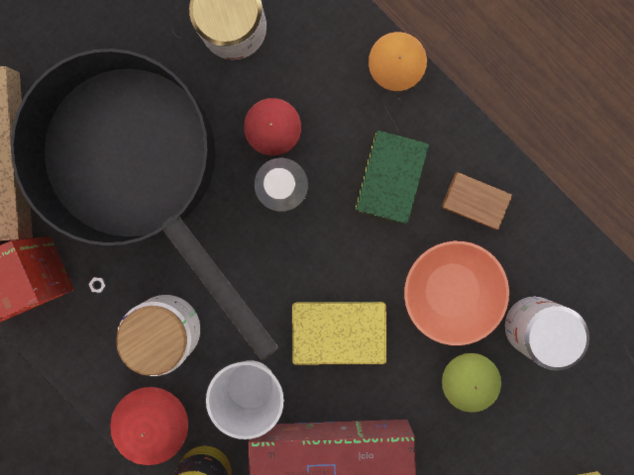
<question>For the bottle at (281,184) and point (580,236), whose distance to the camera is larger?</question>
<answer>Point (580,236)</answer>
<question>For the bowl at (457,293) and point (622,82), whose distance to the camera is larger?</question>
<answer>Point (622,82)</answer>
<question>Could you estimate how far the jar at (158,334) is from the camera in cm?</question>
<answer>108.4 centimeters</answer>
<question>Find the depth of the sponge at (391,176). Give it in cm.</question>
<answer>116.6 centimeters</answer>
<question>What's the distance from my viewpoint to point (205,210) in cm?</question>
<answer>119.4 centimeters</answer>
